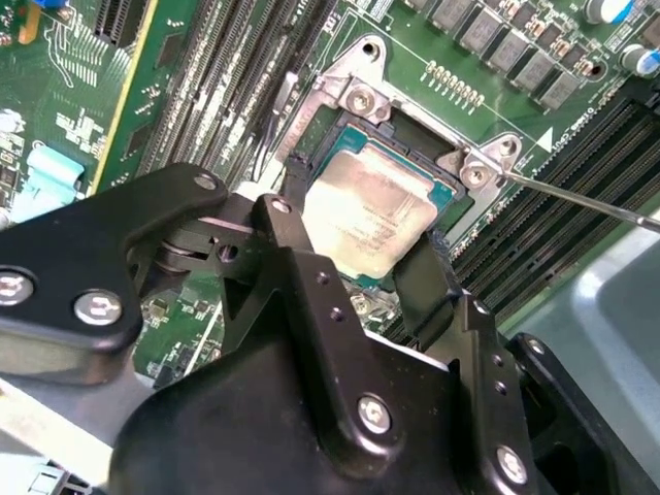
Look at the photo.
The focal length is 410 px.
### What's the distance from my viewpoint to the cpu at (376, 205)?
around 14 cm

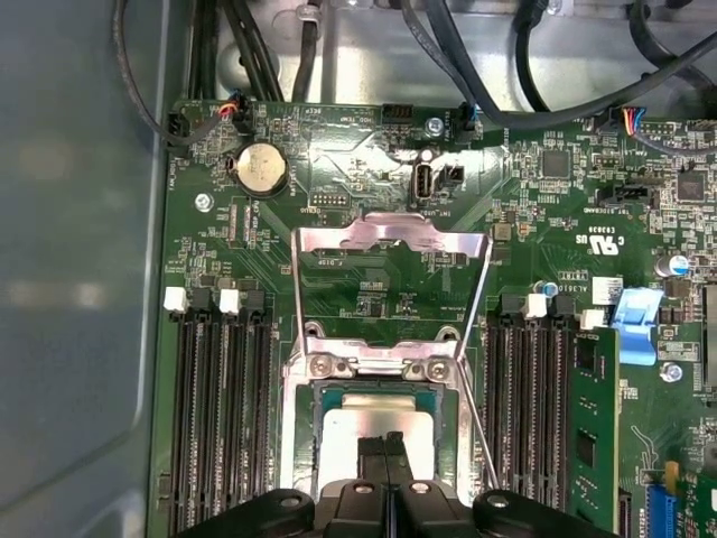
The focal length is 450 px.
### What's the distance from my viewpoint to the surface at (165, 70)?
around 18 cm

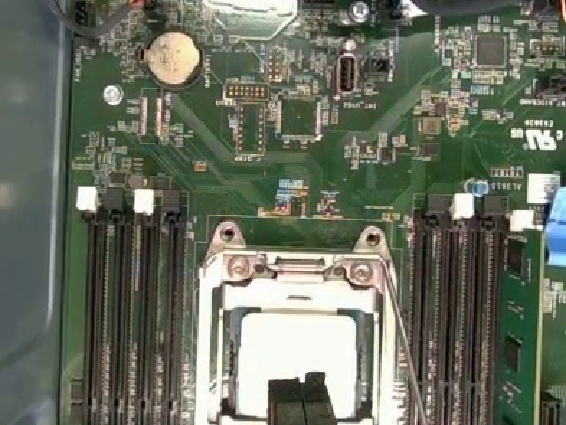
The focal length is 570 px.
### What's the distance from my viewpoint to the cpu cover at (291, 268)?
around 22 cm

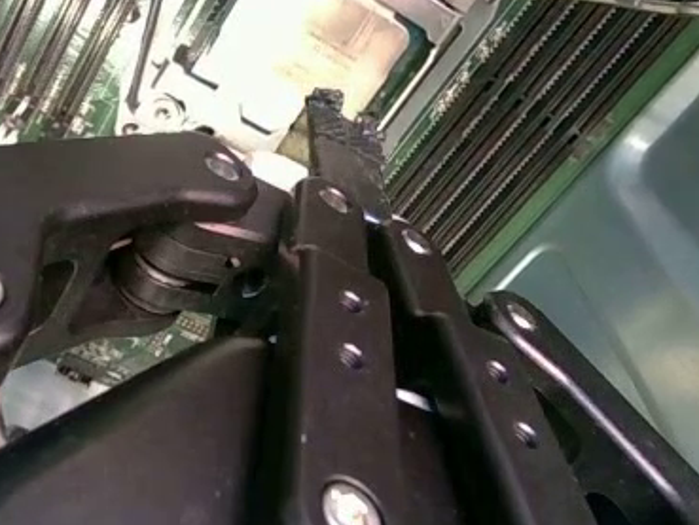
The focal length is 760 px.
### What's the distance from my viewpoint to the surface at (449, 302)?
around 11 cm

